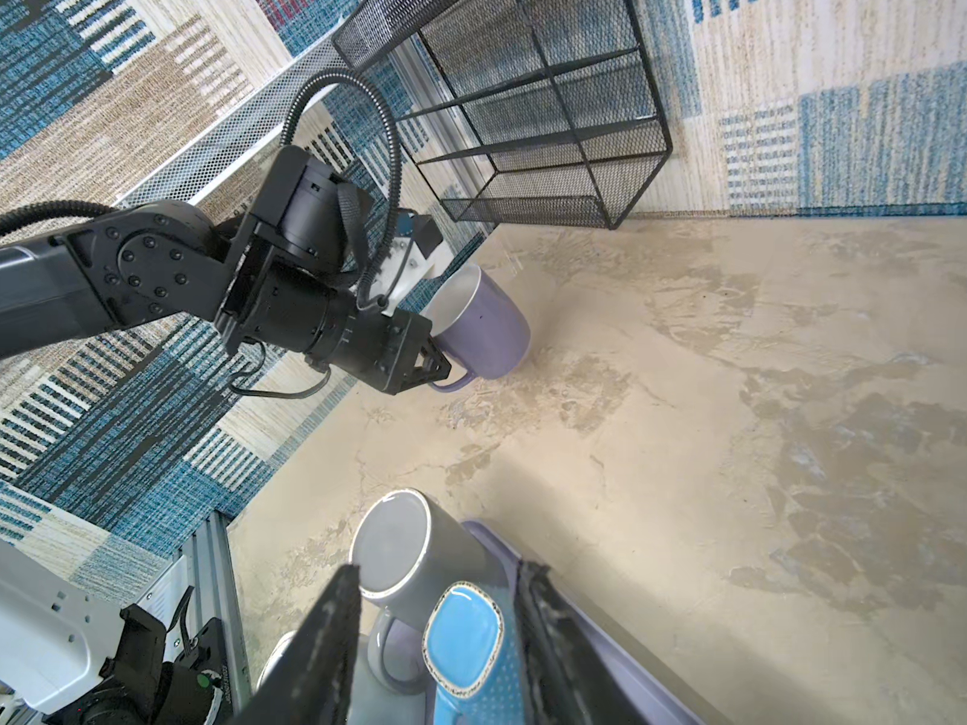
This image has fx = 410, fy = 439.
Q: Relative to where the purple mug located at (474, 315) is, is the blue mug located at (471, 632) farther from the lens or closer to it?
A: closer
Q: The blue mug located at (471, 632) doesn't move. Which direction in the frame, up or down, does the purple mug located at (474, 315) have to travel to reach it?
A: down
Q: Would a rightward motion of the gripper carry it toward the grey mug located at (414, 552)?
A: No
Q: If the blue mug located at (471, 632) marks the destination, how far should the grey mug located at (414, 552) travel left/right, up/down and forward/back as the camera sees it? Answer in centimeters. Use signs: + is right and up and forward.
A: (3.5, -2.3, -4.5)
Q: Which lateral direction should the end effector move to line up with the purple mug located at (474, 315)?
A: right
